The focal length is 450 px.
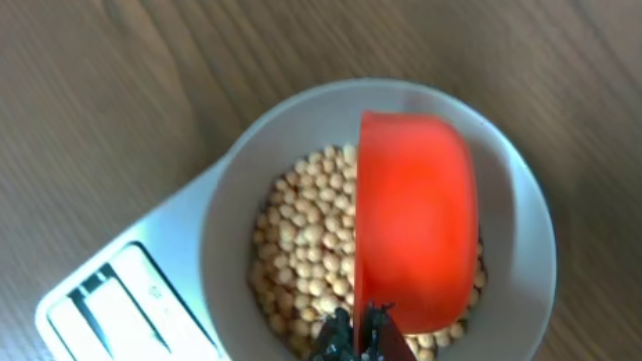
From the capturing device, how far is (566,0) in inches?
10.45

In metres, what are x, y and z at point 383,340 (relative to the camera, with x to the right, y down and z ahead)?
(0.011, 0.029, 0.079)

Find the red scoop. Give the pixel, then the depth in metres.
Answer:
(418,216), 0.105 metres

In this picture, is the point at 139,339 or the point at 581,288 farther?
the point at 581,288

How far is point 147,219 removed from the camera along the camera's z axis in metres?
0.213

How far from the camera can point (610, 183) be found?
0.780ft

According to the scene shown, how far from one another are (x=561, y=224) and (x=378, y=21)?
15.3cm

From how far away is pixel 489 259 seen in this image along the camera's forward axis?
17.4 cm

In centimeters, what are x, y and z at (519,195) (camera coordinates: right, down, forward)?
(7.1, 0.5, 15.6)

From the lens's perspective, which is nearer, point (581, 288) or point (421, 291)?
point (421, 291)

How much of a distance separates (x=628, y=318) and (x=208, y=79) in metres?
0.258

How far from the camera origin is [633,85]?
0.252 m

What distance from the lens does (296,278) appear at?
18.3 centimetres

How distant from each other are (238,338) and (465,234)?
0.086 meters

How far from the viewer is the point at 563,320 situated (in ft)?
0.725

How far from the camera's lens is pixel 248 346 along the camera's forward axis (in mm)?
152

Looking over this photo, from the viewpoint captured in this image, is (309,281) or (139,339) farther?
(139,339)

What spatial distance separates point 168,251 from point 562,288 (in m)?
0.198
